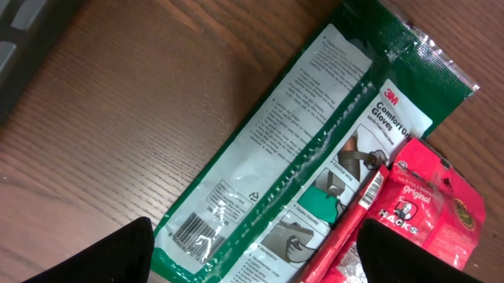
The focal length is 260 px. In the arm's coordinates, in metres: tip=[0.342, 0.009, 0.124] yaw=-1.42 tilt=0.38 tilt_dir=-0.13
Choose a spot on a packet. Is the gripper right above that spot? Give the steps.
Packet: pixel (372, 86)
Where the gripper would land: (237, 170)
Error right in the picture ≈ 0.114 m
Error up in the picture ≈ 0.070 m
Picture right, in the arm's axes = (cos(yaw), sin(yaw)) = (cos(-1.42), sin(-1.42)) = (0.150, -0.989)
Picture up, in the arm's axes = (-sin(yaw), cos(yaw)) = (0.989, 0.150)
Move = error right × picture right + error up × picture up = 0.114 × (0.150, -0.989) + 0.070 × (0.989, 0.150) = (0.086, -0.102) m
New position = tip + move = (0.342, 0.009) + (0.086, -0.102) = (0.428, -0.093) m
Length of the move = √(0.086² + (-0.102)²) = 0.133 m
Lined up (within 0.02 m)? 0.133 ≥ 0.02, so no
